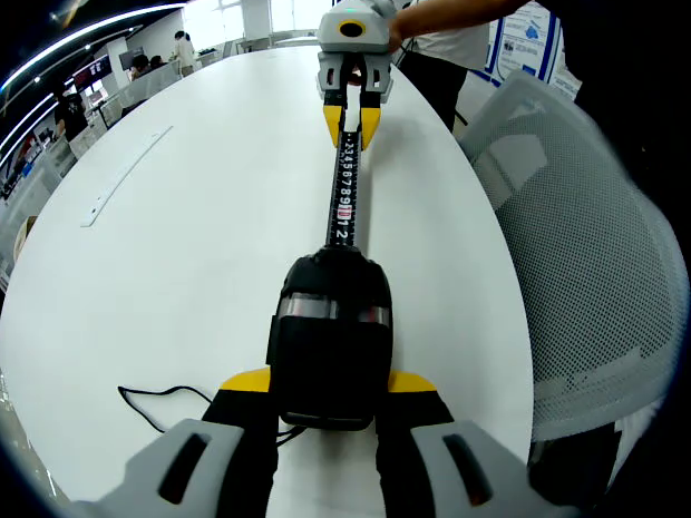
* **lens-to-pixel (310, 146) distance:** 28.6 centimeters
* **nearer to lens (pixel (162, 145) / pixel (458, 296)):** pixel (458, 296)
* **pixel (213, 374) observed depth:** 13.3 centimeters
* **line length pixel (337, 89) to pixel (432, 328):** 25.3 centimeters
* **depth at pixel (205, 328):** 15.1 centimeters
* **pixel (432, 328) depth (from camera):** 16.4 centimeters
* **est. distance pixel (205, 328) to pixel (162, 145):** 40.5 centimeters
